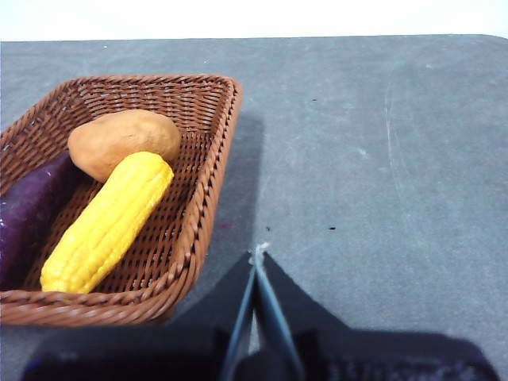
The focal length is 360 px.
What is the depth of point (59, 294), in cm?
17.2
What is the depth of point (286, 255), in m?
0.271
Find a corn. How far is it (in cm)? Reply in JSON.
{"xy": [109, 221], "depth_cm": 23.2}
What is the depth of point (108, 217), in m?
0.234
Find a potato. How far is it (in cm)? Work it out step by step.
Position in the image: (124, 140)
Opposite edges: (70, 158), (175, 125)
Apparent size = sqrt((175 - 70)^2 + (158 - 125)^2) = 110 px
Real size ≈ 8.8 cm
Depth = focal length * real size / apparent size = 360 * 8.8 / 110 = 28.8 cm
